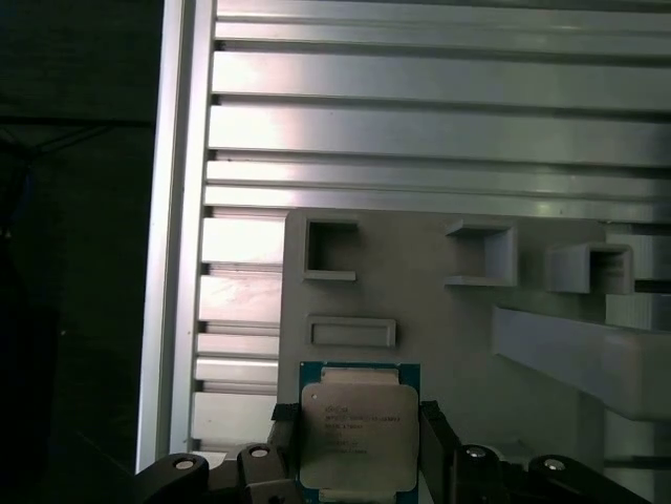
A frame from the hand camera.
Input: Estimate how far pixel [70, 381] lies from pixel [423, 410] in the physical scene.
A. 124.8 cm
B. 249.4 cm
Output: A
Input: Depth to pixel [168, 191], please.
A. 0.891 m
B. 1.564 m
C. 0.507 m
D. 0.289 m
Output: D
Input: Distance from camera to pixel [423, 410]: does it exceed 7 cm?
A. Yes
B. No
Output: A
